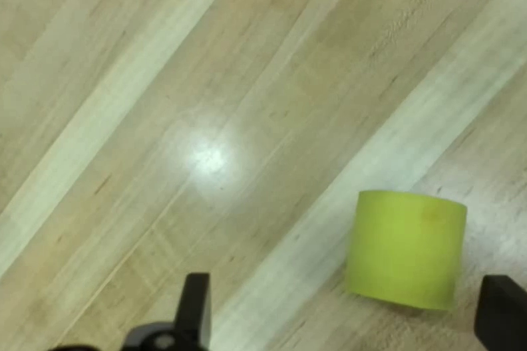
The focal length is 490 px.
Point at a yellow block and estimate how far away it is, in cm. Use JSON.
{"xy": [404, 256], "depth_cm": 15.9}
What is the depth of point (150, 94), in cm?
24.8
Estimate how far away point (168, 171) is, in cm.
23.9
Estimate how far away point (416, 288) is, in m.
0.16
